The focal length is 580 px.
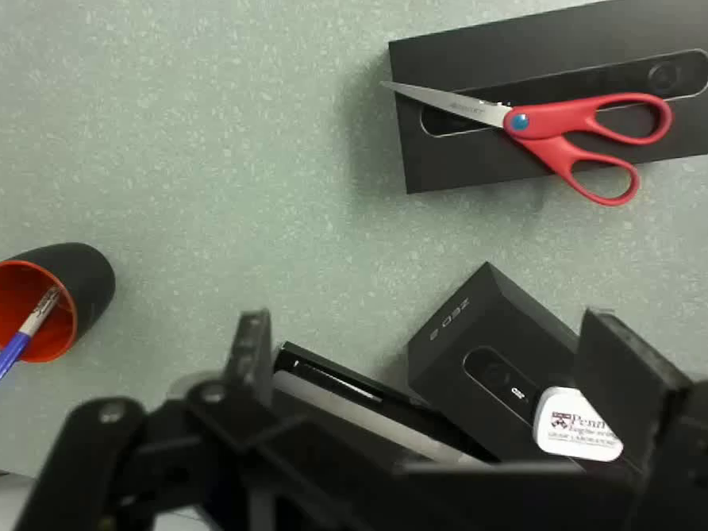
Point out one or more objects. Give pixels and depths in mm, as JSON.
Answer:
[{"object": "mug", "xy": [92, 278], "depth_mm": 481}]

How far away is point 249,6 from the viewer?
443mm

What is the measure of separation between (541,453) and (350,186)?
24.9 cm

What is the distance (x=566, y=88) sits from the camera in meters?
0.370

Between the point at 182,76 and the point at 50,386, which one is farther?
the point at 50,386

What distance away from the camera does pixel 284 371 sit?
1.561 feet

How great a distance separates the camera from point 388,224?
1.592 ft

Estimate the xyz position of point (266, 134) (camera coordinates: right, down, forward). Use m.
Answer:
(-0.072, -0.107, 0.473)

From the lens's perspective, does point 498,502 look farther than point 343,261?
No

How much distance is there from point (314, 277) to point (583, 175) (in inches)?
8.89

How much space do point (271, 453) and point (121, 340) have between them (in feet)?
1.646

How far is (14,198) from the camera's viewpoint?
512mm

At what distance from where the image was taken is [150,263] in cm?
51.7

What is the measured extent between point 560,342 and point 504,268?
93mm

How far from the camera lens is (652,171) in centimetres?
45.5

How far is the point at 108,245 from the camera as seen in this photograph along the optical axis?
1.694 ft

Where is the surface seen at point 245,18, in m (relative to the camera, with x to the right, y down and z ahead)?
(-0.084, -0.192, 0.446)

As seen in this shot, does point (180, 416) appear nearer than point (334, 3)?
Yes
